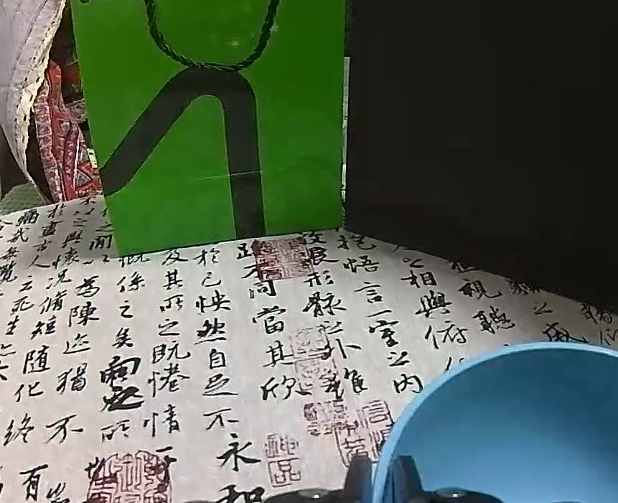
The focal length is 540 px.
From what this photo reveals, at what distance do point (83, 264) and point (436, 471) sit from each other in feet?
1.028

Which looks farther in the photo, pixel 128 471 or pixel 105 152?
pixel 105 152

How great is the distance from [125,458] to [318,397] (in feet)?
0.352

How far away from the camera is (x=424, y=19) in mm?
301

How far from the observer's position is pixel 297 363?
29.8 centimetres

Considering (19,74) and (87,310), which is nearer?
(87,310)

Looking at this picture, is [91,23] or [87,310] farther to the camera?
[87,310]

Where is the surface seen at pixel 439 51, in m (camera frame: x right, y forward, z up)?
(0.075, 0.306, 0.125)

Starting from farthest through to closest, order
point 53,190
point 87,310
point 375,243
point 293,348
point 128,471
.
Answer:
1. point 53,190
2. point 375,243
3. point 87,310
4. point 293,348
5. point 128,471

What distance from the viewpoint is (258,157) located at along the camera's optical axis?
37.7cm

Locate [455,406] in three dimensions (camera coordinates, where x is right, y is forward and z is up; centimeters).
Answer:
(5.5, 19.0, -5.8)

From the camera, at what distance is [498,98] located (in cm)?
30.1

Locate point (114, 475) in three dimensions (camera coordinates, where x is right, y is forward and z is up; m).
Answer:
(-0.101, 0.239, -0.107)

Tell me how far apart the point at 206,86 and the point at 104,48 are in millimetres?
75

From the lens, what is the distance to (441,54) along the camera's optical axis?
0.307m

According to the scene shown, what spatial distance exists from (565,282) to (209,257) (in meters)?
0.252

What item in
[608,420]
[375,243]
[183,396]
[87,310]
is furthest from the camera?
[375,243]

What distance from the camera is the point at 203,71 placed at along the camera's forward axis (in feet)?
1.095

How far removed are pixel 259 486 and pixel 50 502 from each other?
10.9 centimetres

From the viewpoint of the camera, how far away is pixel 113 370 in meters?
0.299

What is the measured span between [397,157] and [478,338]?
13.4 centimetres

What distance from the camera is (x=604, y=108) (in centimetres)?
26.7

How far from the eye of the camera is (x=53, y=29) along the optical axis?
2.338 feet
